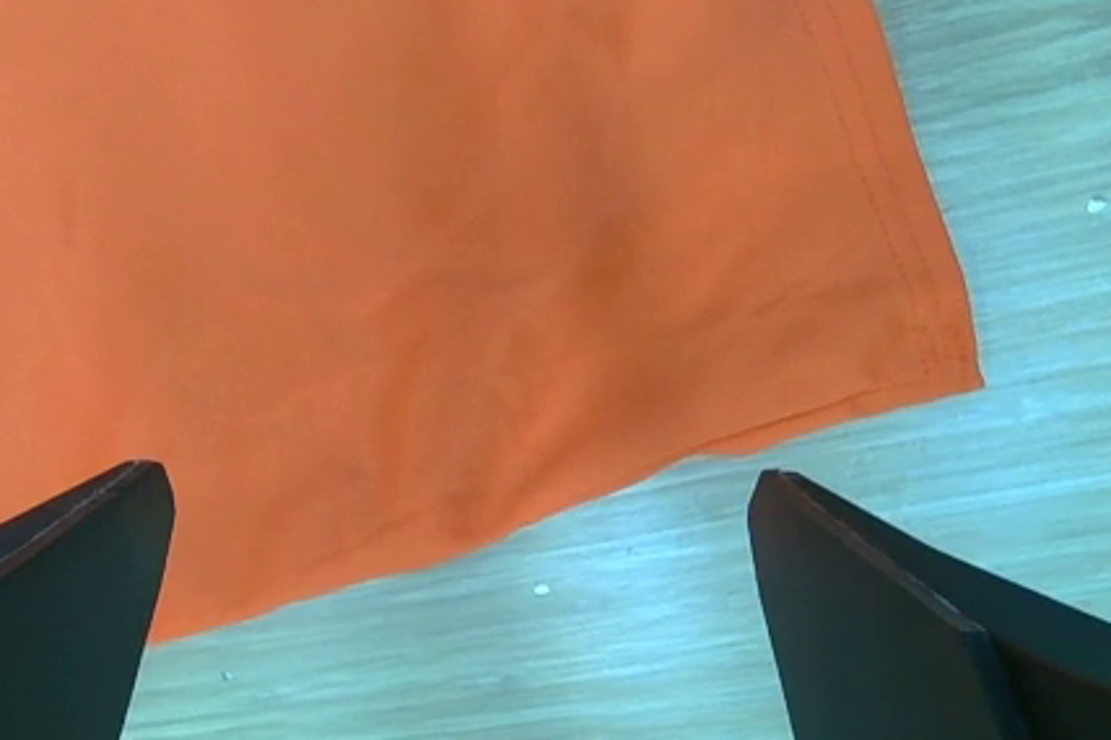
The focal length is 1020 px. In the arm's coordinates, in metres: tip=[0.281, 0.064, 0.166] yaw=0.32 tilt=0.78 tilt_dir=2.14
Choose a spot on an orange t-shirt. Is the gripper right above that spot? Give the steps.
Orange t-shirt: at (390, 138)
Where the gripper would land: (586, 367)
Offset right in the picture ≈ -0.059 m
Offset up in the picture ≈ 0.066 m
Picture right, in the arm's axes = (cos(yaw), sin(yaw)) = (cos(0.32), sin(0.32)) = (0.949, 0.315)
Picture up, in the arm's axes = (-sin(yaw), cos(yaw)) = (-0.315, 0.949)
Move = offset right × picture right + offset up × picture up = -0.059 × (0.949, 0.315) + 0.066 × (-0.315, 0.949) = (-0.077, 0.044) m
Goal = tip + move = (0.281, 0.064) + (-0.077, 0.044) = (0.204, 0.108) m
Distance to move = √((-0.077)² + 0.044²) = 0.089 m
Lined up (within 0.02 m)? 0.089 ≥ 0.02, so no
